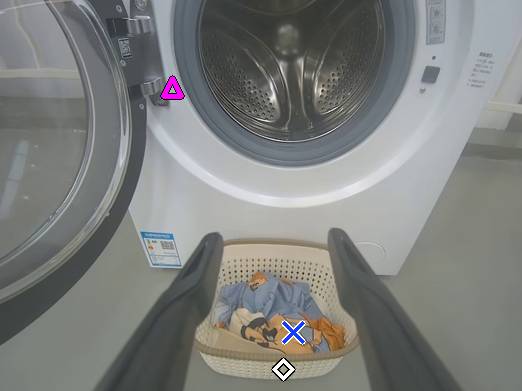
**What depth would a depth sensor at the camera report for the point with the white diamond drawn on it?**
It's about 391 millimetres away.

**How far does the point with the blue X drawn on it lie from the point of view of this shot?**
Its depth is about 432 millimetres.

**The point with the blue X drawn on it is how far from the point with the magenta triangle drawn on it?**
Close to 414 millimetres.

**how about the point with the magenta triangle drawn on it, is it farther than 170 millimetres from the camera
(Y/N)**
Y.

